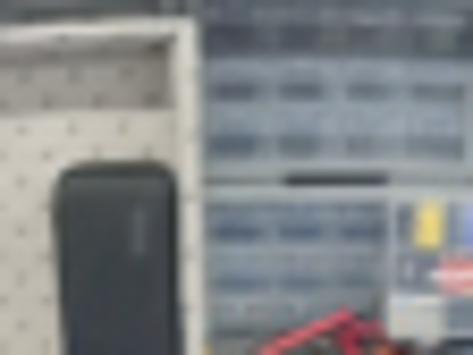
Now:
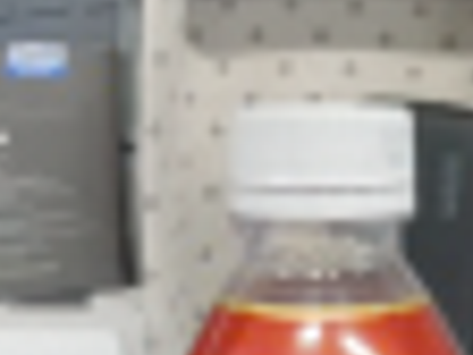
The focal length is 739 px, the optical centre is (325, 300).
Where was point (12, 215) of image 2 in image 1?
out of view
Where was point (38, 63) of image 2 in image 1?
out of view
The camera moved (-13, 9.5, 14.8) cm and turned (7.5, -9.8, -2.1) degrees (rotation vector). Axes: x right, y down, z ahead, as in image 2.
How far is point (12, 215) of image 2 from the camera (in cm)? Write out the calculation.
Same point in image 1: out of view, so can't triangulate
Depth by eye ~ 51.9 cm
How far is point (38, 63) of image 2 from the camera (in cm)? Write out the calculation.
Same point in image 1: out of view, so can't triangulate
Depth by eye ~ 50.3 cm
